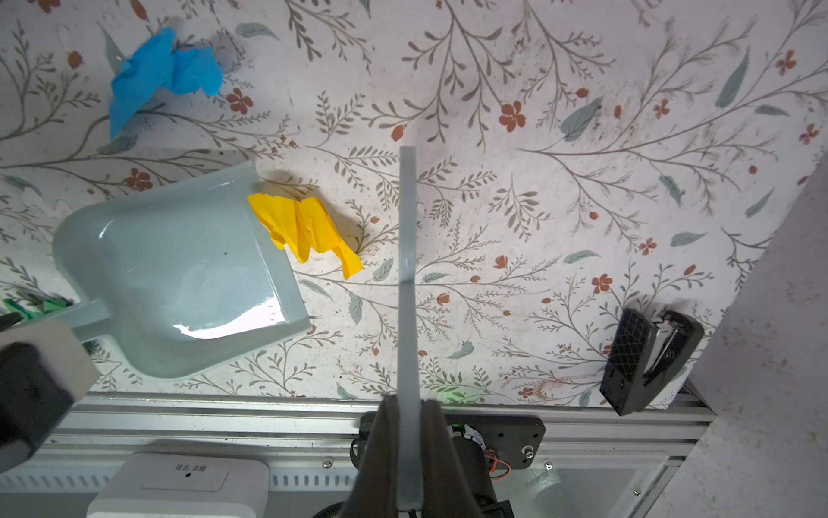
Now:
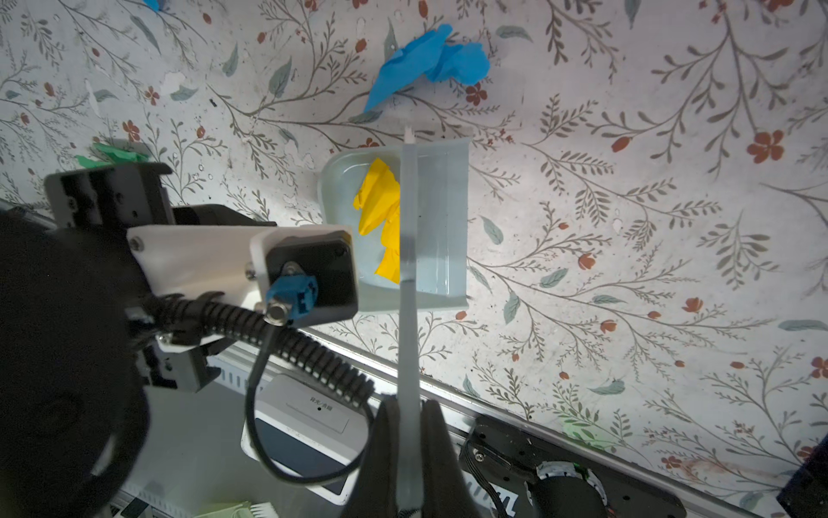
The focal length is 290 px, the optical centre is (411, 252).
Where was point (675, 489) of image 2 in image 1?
[534, 411]
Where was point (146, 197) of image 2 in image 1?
moved
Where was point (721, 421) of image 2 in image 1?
[549, 348]
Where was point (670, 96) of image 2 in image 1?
[425, 81]
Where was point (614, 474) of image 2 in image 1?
[488, 419]
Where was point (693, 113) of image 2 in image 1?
[449, 94]
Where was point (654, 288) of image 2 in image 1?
[468, 256]
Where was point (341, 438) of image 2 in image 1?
[218, 496]
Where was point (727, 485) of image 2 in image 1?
[567, 394]
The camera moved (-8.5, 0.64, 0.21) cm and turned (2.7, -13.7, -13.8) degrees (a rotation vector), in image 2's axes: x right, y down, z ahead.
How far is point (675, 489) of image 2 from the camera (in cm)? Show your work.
Match in image 1: (534, 411)
Lens distortion: small, but non-square pixels can throw off triangulation
Depth: about 26.8 cm
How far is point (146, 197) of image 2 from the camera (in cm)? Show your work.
Match in image 1: it moved, so can't triangulate
Depth: about 12.1 cm
